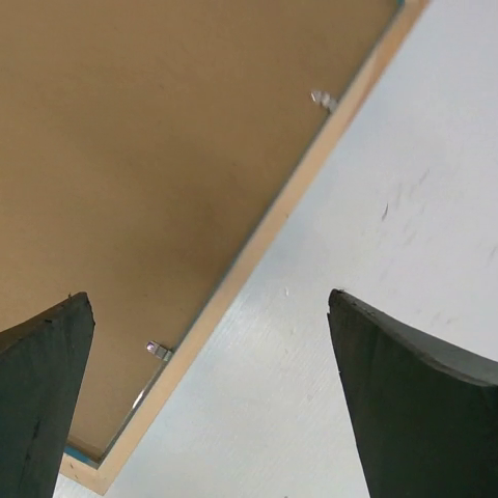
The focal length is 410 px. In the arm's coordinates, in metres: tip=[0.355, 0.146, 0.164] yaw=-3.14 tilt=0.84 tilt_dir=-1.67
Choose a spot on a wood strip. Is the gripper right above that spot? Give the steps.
Wood strip: at (266, 244)
Where the gripper would land: (191, 269)
Offset right in the picture ~ 0.055 m
Offset up in the picture ~ 0.018 m
Picture right, in the arm's axes = (cos(yaw), sin(yaw)) = (cos(-3.14), sin(-3.14)) = (-1.000, -0.002)
Picture up, in the arm's axes = (-sin(yaw), cos(yaw)) = (0.002, -1.000)
Move = offset right * picture right + offset up * picture up = 0.055 * (-1.000, -0.002) + 0.018 * (0.002, -1.000) = (-0.055, -0.018) m
New position = tip + move = (0.355, 0.146) + (-0.055, -0.018) = (0.300, 0.128) m
Length of the move = sqrt((-0.055)**2 + (-0.018)**2) = 0.058 m
Lined up (within 0.02 m)? 0.058 >= 0.02, so no
